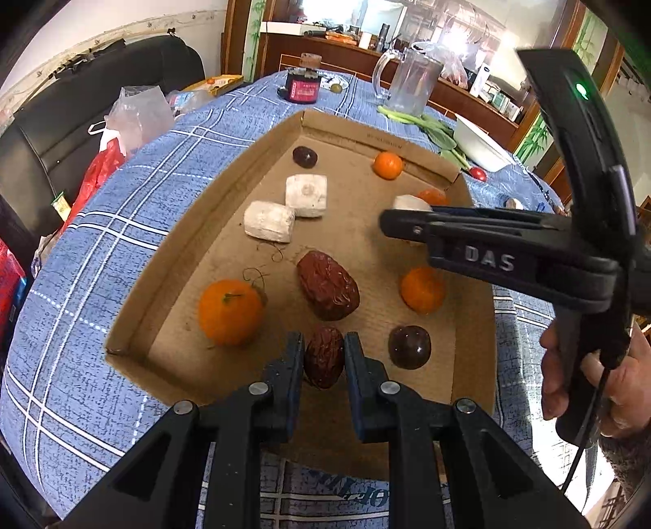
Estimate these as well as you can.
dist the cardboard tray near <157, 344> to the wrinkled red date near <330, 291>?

About 4.3 in, straight-line.

